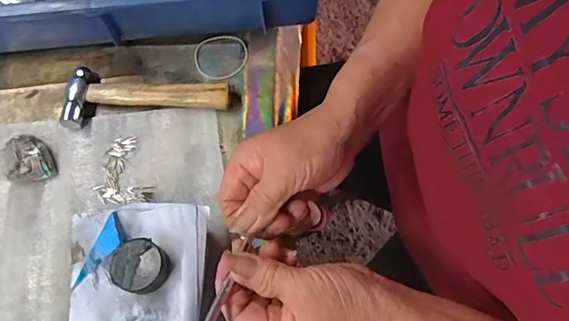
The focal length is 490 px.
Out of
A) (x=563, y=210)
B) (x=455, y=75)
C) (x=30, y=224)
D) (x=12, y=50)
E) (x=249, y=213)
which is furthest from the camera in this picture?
(x=12, y=50)

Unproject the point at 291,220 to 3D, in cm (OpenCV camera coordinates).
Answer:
(0.5, 4.1, 33.5)

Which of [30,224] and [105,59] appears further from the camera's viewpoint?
[105,59]

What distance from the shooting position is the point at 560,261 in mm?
241

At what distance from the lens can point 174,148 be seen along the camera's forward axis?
45.2 centimetres

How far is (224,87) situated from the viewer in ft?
1.486

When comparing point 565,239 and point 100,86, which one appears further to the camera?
point 100,86

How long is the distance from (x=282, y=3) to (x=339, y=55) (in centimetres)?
66.2

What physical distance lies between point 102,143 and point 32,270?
12.5 centimetres

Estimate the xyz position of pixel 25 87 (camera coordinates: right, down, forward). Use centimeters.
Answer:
(-25.5, -7.2, 47.8)

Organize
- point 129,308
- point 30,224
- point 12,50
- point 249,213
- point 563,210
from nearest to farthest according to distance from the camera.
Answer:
point 563,210
point 249,213
point 129,308
point 30,224
point 12,50

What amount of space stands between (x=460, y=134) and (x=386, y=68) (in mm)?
79

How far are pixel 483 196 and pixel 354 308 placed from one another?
0.101 m

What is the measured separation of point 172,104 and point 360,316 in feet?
0.880

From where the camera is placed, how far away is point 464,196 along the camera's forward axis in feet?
1.003

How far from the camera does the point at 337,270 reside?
0.304 m

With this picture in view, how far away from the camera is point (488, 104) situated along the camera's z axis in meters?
0.268

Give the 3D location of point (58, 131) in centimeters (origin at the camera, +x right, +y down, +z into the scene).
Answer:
(-21.5, -2.7, 46.2)

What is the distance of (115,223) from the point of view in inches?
14.85

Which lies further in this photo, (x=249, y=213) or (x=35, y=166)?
(x=35, y=166)

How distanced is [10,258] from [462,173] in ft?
1.207

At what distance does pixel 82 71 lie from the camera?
468 mm

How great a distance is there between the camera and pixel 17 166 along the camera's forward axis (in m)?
0.435
